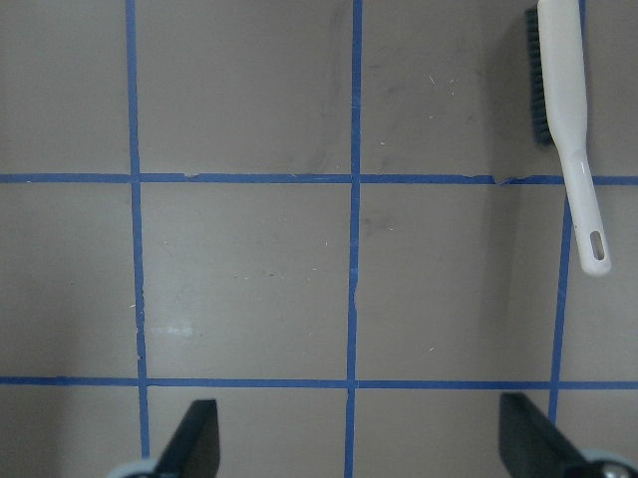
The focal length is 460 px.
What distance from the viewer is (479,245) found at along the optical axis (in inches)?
20.41

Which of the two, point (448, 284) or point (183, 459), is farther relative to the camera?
point (448, 284)

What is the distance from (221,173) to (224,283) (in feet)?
0.405

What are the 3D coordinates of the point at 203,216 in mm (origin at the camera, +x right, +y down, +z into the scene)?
(-130, -27, 517)

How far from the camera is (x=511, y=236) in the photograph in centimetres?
51.7

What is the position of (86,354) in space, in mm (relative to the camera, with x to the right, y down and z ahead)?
(-273, 133, 539)

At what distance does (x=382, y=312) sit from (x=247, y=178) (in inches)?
8.42

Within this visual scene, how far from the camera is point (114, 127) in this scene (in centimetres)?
50.4

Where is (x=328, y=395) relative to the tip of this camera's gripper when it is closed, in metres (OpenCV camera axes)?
(-0.003, 0.125, 0.383)

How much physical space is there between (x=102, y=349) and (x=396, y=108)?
43.3 cm

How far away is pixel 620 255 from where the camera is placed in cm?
51.8

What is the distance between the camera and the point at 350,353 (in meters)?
0.536

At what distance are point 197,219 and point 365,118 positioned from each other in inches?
8.50

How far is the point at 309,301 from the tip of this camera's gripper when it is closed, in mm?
369

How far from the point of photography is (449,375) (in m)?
0.539

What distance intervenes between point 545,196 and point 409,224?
15.3cm

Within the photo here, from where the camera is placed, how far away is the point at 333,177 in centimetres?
51.0

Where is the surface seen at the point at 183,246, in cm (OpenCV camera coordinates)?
(-15.3, 0.7, 52.1)

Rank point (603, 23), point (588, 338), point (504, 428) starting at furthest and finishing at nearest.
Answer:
point (588, 338)
point (603, 23)
point (504, 428)

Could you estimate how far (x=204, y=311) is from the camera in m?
0.531

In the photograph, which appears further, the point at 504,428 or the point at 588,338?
the point at 588,338

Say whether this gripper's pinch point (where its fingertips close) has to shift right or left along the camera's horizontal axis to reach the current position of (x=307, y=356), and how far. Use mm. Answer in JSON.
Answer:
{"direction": "left", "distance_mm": 27}

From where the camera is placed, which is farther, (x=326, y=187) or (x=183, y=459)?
(x=326, y=187)

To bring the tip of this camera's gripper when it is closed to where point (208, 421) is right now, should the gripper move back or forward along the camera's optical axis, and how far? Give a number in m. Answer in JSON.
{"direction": "back", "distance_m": 0.027}

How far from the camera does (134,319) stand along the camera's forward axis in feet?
1.749

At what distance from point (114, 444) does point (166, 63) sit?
448 millimetres

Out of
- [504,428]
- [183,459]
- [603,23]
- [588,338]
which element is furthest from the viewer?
[588,338]
